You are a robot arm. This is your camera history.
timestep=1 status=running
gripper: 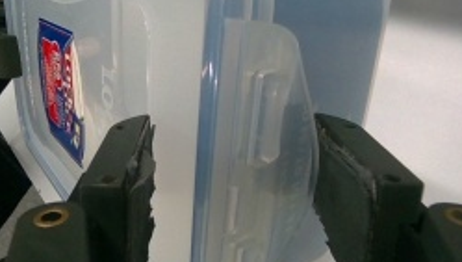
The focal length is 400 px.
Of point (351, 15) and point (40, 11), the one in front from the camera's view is point (351, 15).
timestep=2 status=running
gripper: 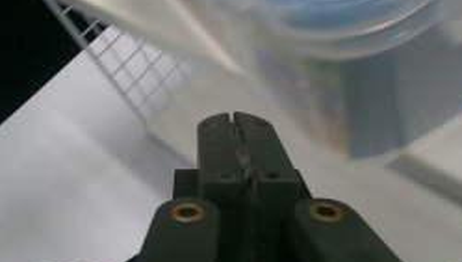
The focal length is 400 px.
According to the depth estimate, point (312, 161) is 14.0 inches from the camera.
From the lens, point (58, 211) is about 16.3 inches away.
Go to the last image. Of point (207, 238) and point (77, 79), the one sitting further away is point (77, 79).
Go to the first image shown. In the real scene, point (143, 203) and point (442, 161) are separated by 6.2 inches, point to point.
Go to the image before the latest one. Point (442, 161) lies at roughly 7.5 inches from the camera.
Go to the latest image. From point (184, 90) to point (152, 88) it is 1.9 inches.
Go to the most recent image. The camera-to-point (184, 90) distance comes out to 17.8 inches.
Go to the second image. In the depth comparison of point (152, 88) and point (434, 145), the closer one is point (434, 145).
